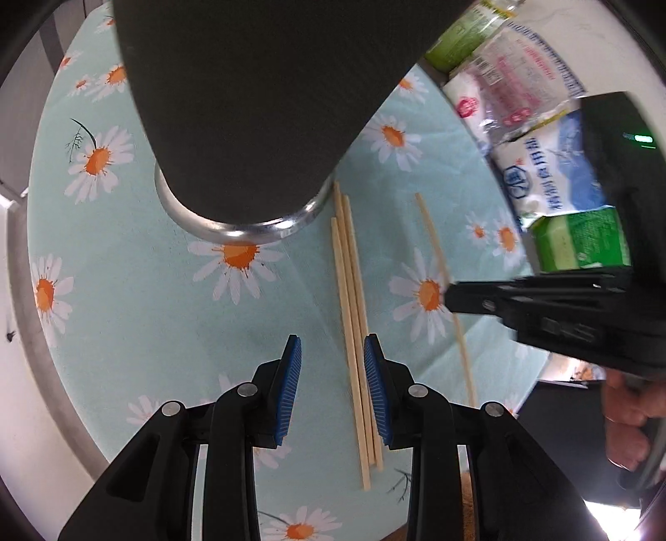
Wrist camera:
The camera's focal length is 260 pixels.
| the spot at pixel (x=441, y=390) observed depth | 17.3cm. |
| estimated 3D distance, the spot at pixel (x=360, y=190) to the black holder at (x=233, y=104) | 12.9cm. |
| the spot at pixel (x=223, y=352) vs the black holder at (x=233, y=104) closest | The black holder at (x=233, y=104). |
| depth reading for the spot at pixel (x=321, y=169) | 10.4cm. |
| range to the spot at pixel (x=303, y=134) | 6.9cm. |
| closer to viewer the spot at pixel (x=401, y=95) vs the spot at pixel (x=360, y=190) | The spot at pixel (x=360, y=190). |
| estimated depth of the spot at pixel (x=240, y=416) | 6.2cm. |
